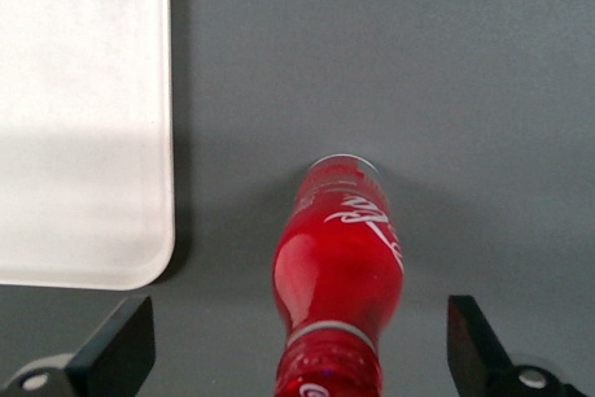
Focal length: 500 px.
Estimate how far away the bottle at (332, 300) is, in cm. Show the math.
Physical size ≈ 4.3 cm
Opposite edges: (275, 300), (399, 300)
Size in pixels = 399 - 275 = 124 px
Distance = focal length × physical size / size in pixels = 500 × 4.3 / 124 = 17.3 cm
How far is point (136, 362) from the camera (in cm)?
12.8
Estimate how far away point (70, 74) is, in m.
0.293
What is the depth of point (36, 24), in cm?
28.9
